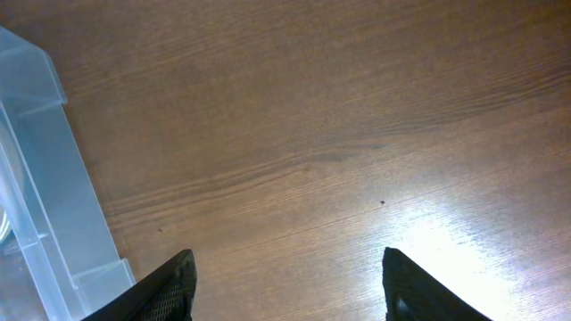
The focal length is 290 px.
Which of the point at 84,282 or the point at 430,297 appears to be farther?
the point at 84,282

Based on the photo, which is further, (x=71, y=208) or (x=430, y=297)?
(x=71, y=208)

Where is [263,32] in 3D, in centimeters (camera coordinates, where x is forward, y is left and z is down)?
(35.3, 2.4, -15.5)

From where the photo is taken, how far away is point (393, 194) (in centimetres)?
36.5

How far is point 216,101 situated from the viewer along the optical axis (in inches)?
13.96

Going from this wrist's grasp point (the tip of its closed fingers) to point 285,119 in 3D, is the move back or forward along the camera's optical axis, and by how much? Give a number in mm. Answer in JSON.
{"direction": "forward", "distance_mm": 263}

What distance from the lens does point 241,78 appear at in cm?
35.4

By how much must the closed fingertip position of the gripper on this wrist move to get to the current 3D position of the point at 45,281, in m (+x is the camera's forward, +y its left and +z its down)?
(0.143, 0.197, 0.066)

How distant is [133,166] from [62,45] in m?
0.17

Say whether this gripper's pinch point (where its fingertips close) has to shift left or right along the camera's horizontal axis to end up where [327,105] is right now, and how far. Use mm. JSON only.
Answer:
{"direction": "right", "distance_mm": 56}

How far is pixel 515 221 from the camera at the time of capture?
0.37m

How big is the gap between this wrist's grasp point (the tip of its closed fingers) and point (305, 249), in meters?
0.28

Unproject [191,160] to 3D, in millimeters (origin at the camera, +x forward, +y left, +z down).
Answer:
(357, 113, 1)

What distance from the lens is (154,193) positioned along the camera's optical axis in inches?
14.08

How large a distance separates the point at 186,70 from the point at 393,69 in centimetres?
25.6

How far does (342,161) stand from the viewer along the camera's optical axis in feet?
1.19

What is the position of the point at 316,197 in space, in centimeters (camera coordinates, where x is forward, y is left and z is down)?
(36.3, -4.2, 4.8)

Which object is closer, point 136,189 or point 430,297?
point 430,297

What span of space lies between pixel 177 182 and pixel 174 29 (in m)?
0.19

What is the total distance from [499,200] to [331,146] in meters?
0.23

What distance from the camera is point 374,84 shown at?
358 mm

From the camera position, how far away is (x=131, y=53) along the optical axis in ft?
1.15

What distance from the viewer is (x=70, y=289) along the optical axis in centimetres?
25.9

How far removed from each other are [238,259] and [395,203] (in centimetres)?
21.0

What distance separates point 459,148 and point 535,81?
0.420 ft
